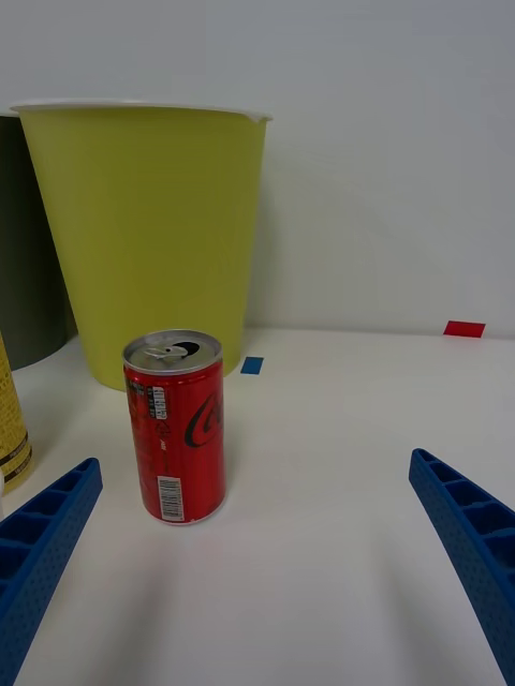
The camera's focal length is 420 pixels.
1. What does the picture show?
An opened red Coca-Cola can stands on a white surface between blue gripper fingers, with a large yellow-green container behind it.
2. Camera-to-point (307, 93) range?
16.3 inches
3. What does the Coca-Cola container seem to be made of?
It seems to be made of metal.
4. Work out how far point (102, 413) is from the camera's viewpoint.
13.8 inches
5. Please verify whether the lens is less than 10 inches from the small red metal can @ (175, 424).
yes
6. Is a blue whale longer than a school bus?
Yes, an adult blue whale is usually longer than a school bus.
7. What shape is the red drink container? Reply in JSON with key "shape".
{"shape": "cylinder"}
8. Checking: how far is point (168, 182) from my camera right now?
11.8 inches
